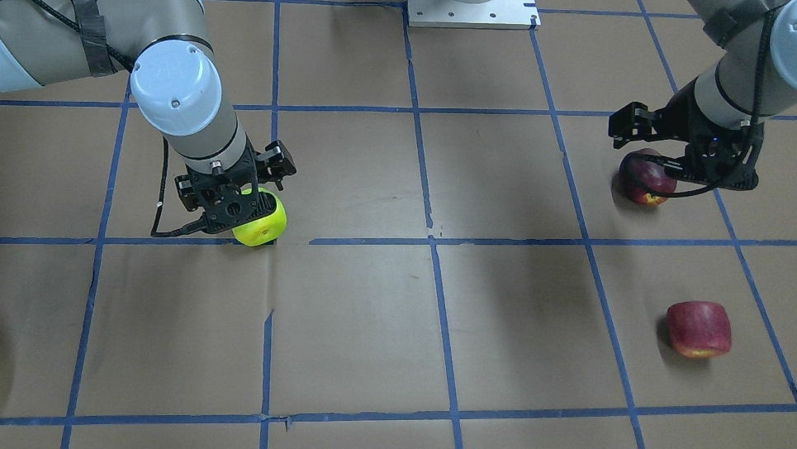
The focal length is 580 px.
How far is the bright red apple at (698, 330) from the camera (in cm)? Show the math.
Edge pixels: (698, 302), (698, 357)
Real size ~ 7.3 cm
Size in pixels = 357 - 302 = 55 px
Distance = focal length * real size / size in pixels = 580 * 7.3 / 55 = 77.0 cm
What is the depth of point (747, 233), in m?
0.898
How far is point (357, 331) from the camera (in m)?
0.797
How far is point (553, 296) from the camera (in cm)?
83.3
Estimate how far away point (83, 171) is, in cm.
89.7
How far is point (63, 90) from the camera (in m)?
0.965
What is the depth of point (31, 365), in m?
0.749
